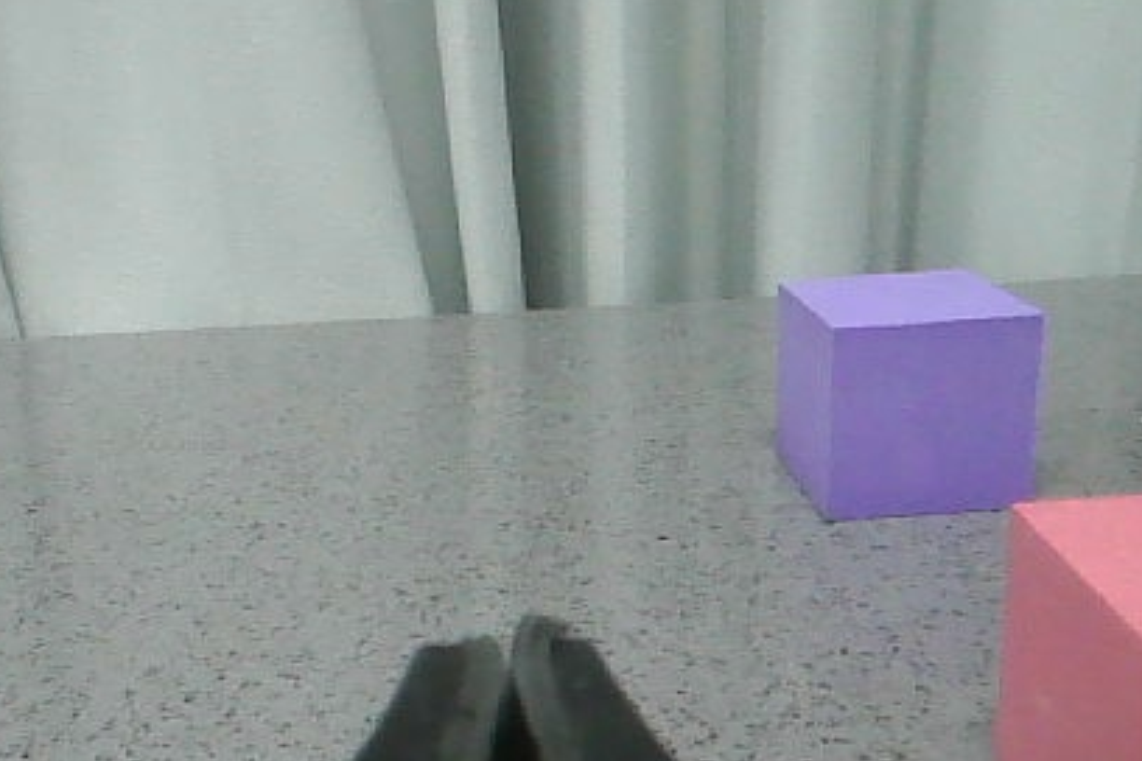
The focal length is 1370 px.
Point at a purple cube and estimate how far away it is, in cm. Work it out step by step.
Location: (905, 370)
Endpoints: (779, 394), (1037, 394)
Size in pixels = 1037 - 779 = 258 px
Real size ≈ 7.8 cm
Depth = focal length · real size / size in pixels = 1370 · 7.8 / 258 = 41.4 cm
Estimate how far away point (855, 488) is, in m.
0.403
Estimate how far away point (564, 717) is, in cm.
10.0
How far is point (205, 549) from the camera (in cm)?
41.5
